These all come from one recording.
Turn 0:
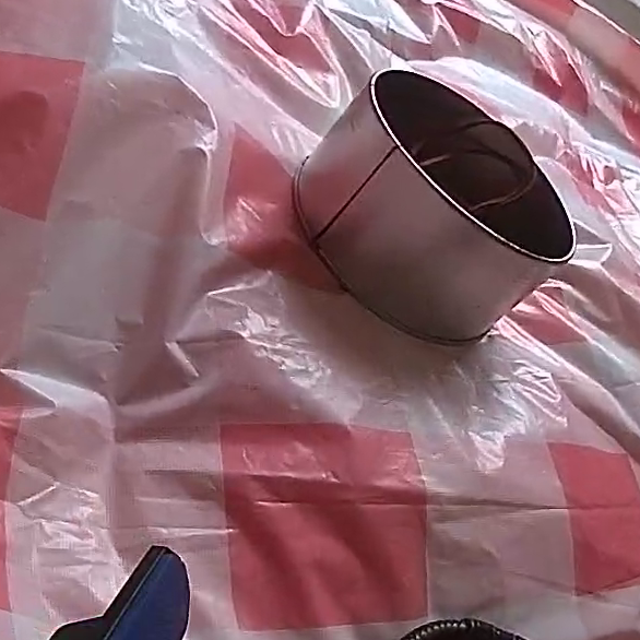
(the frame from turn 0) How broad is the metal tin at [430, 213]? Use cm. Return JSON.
{"estimate_cm": 8.8}

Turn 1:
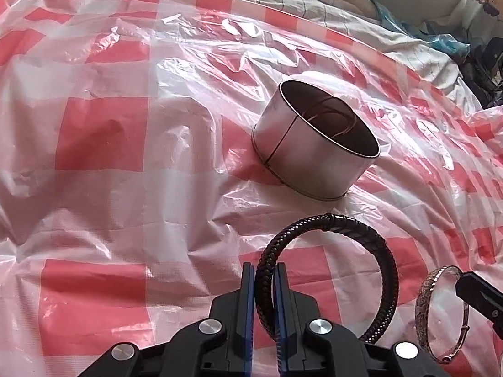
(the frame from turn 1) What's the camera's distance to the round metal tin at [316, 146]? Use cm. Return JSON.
{"estimate_cm": 18.6}

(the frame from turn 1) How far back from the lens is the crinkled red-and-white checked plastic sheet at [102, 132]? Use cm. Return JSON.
{"estimate_cm": 14.7}

